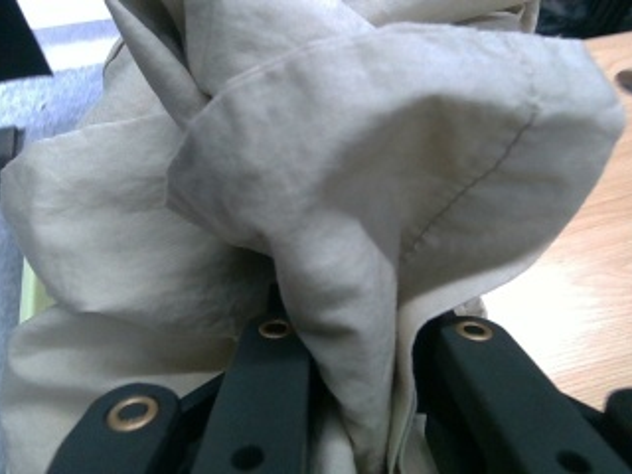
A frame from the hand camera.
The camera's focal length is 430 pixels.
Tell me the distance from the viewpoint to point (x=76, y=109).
53.4 inches
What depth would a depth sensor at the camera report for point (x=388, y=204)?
2.8 inches
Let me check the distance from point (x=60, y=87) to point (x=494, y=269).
66.4 inches
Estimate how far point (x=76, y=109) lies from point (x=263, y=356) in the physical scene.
61.2 inches
